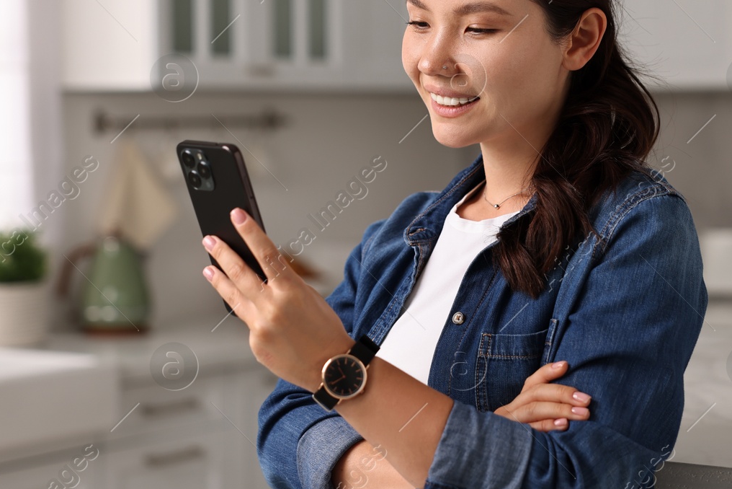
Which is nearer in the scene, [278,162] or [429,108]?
[429,108]

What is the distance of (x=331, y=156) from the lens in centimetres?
374

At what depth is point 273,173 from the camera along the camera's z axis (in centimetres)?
350

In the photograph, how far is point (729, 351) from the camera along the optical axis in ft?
5.47

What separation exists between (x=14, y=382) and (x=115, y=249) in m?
0.69

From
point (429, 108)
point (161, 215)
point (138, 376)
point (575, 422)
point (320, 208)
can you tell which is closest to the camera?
point (575, 422)

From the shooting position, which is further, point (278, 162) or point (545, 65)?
point (278, 162)

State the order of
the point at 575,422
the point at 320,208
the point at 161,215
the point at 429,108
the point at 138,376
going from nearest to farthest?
the point at 575,422, the point at 429,108, the point at 138,376, the point at 161,215, the point at 320,208

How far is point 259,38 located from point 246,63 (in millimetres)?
88

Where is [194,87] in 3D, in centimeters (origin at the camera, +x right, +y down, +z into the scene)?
(-44, -41, 285)

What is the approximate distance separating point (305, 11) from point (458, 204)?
2073 mm

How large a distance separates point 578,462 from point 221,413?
203cm

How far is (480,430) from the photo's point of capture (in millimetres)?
875

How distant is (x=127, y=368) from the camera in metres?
2.54

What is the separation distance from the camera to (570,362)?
0.92 m

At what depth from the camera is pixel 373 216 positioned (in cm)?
396

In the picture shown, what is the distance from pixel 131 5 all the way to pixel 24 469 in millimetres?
1163

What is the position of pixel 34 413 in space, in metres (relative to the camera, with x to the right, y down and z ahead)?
(-0.70, 0.36, 2.31)

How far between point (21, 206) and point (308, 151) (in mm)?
1095

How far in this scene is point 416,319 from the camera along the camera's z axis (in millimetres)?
1089

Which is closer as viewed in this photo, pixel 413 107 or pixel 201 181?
pixel 201 181

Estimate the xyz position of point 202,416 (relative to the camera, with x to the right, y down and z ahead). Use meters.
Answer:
(-0.41, 0.43, 2.77)

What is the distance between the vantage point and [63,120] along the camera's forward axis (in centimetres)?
294
